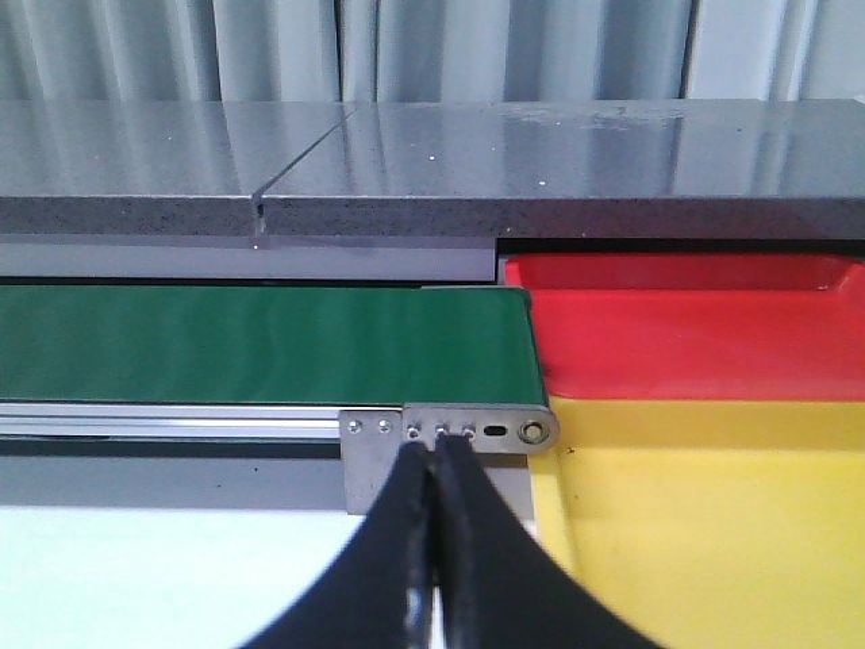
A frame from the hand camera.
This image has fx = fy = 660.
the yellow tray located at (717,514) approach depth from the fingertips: 204 millimeters
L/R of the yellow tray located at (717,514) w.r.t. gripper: right
